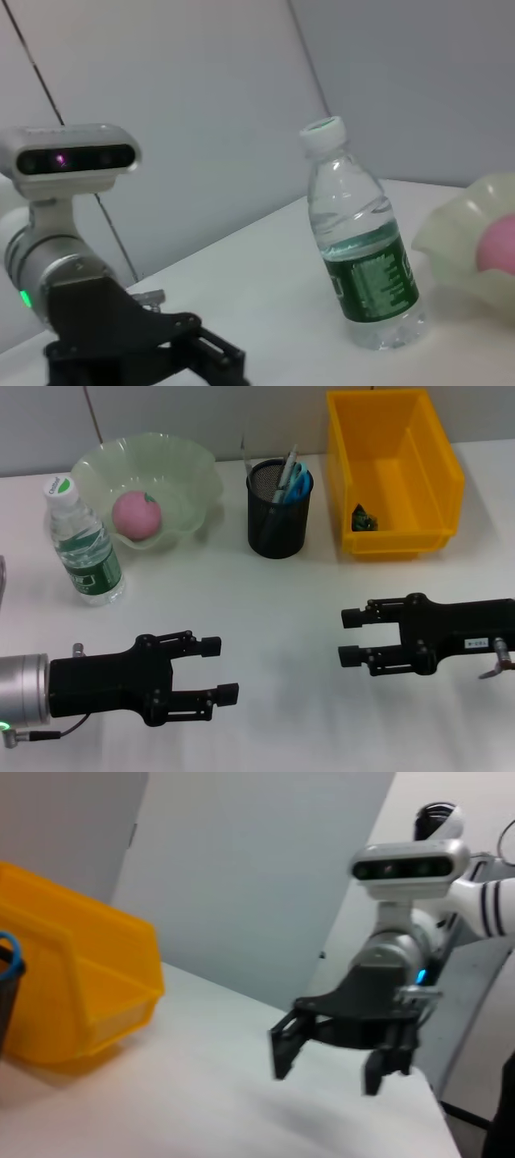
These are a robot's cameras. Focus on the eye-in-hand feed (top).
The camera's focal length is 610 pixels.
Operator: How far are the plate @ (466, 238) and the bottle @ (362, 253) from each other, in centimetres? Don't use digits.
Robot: Thirteen centimetres
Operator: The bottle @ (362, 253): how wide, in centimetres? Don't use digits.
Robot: Six centimetres
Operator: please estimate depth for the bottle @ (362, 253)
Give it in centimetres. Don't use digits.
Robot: Forty-four centimetres
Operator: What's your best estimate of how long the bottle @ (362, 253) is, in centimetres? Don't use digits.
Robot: Eighteen centimetres
